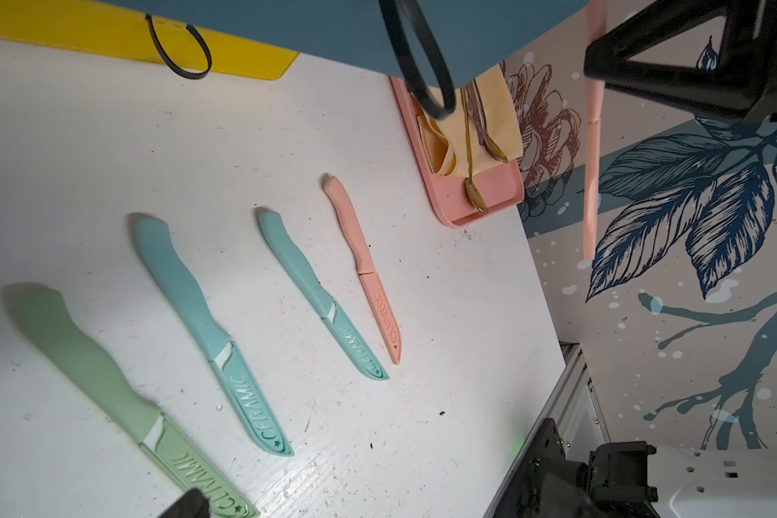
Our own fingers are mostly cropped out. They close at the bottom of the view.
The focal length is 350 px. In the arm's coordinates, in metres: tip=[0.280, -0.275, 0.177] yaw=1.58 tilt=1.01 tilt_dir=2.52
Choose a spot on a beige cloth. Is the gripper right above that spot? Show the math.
Beige cloth: pixel (443, 134)
Going straight down, the gripper lands at: (191, 453)
Error right in the picture ≈ 0.231 m
Error up in the picture ≈ 0.323 m
Picture right, in the arm's axes = (cos(yaw), sin(yaw)) = (cos(1.58), sin(1.58)) = (-0.009, 1.000)
Picture up, in the arm's axes = (-sin(yaw), cos(yaw)) = (-1.000, -0.009)
Move = error right · picture right + error up · picture up = 0.231 · (-0.009, 1.000) + 0.323 · (-1.000, -0.009) = (-0.325, 0.228) m
Target = tip + move = (0.280, -0.275) + (-0.325, 0.228) = (-0.045, -0.047) m
Distance to move = √((-0.325)² + 0.228²) = 0.397 m
Lined up (within 0.02 m)? 0.397 ≥ 0.02, so no
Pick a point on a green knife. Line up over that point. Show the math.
Green knife: pixel (34, 303)
Going straight down, the gripper lands at: (191, 453)
Error right in the picture ≈ -0.081 m
Error up in the picture ≈ 0.071 m
Picture right, in the arm's axes = (cos(yaw), sin(yaw)) = (cos(1.58), sin(1.58)) = (-0.009, 1.000)
Picture up, in the arm's axes = (-sin(yaw), cos(yaw)) = (-1.000, -0.009)
Move = error right · picture right + error up · picture up = -0.081 · (-0.009, 1.000) + 0.071 · (-1.000, -0.009) = (-0.070, -0.082) m
Target = tip + move = (0.280, -0.275) + (-0.070, -0.082) = (0.210, -0.357) m
Distance to move = √((-0.070)² + (-0.082)²) = 0.108 m
Lined up already (within 0.02 m)? 0.108 ≥ 0.02, so no
